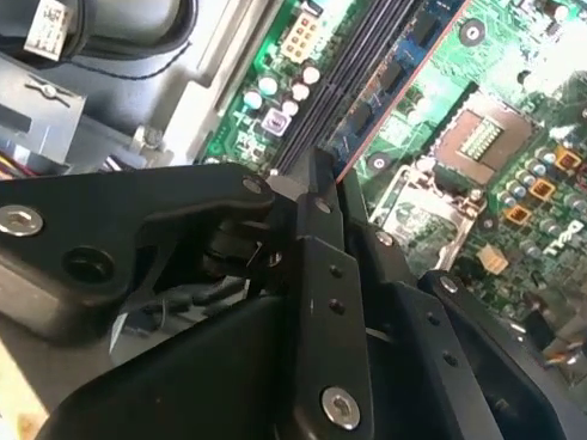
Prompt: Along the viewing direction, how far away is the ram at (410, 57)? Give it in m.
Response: The ram at (410, 57) sits about 0.138 m away.

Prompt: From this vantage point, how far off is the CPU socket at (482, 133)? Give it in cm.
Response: It's about 23.2 cm away.

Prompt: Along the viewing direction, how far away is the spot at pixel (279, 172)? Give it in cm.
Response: That's 23.7 cm.

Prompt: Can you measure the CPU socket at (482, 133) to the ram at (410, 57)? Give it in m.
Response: Close to 0.112 m.

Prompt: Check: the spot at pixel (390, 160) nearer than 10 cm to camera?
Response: Nope.

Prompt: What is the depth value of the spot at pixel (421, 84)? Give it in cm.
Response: It's 22.0 cm away.

